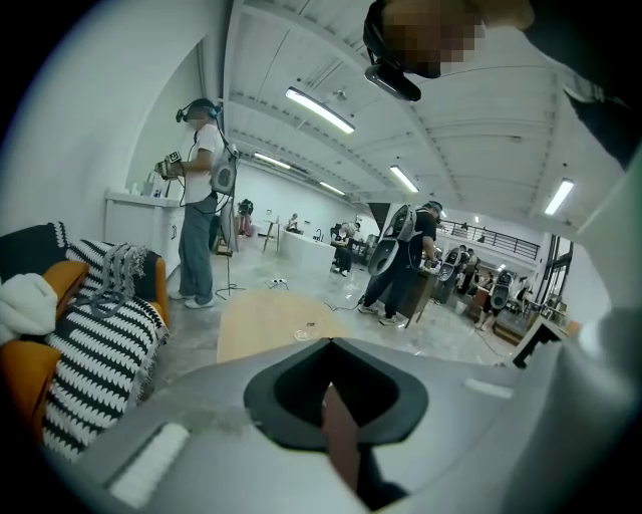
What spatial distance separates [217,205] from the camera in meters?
0.862

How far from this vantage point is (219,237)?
2.313 meters

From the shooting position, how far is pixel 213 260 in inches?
75.42

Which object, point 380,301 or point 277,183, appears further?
point 277,183

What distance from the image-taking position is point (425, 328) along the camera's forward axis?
169.1 cm

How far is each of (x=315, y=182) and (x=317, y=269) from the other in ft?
9.803

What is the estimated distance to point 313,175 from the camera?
168.08 inches

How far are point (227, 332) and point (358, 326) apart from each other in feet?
4.205

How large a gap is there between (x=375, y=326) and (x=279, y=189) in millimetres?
4439

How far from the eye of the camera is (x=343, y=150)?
291.9cm

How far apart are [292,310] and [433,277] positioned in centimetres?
176.8

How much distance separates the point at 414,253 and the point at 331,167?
3.756 meters

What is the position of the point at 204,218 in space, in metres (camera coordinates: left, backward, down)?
(0.792, -0.809, -0.275)

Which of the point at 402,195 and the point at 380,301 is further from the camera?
the point at 402,195

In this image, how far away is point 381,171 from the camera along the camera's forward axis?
11.285ft

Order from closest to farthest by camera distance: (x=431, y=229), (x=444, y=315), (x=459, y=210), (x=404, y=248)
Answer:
(x=431, y=229)
(x=404, y=248)
(x=444, y=315)
(x=459, y=210)

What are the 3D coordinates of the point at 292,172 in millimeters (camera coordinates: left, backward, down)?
(1033, -4201, -2720)

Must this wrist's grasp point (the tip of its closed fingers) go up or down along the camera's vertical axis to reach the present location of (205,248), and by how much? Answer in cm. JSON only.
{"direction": "up", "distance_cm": 13.8}

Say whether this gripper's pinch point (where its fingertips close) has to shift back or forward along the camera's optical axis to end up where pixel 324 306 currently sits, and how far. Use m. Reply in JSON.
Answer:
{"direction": "forward", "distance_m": 0.648}

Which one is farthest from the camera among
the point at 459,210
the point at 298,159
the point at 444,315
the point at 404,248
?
the point at 298,159

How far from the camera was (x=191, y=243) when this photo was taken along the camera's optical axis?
80.0cm

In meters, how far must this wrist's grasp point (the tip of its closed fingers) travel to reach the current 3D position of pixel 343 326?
0.562

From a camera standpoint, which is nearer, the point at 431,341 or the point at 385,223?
the point at 431,341

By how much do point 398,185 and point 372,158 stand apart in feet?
4.407

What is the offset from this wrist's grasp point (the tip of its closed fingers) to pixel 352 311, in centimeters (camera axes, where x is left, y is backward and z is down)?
(-30.2, -159.4, 54.5)

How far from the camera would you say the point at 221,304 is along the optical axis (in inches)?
43.03

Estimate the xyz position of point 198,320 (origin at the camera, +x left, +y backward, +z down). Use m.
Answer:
(0.895, -0.832, 0.421)
